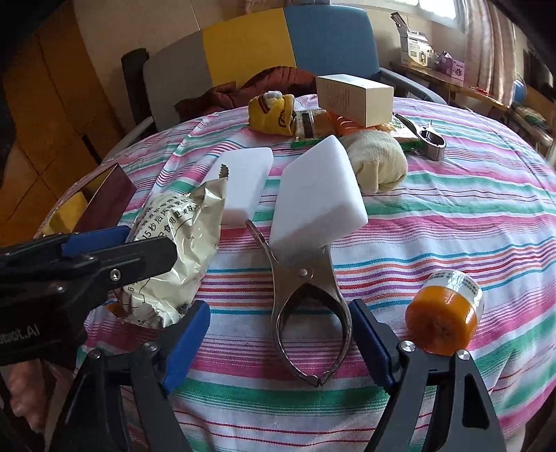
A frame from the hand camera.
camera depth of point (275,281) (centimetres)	11.5
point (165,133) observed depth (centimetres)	38.8
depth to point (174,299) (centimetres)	10.9
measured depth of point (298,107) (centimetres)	31.2
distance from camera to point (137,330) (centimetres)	12.6
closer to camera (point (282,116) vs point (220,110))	point (282,116)
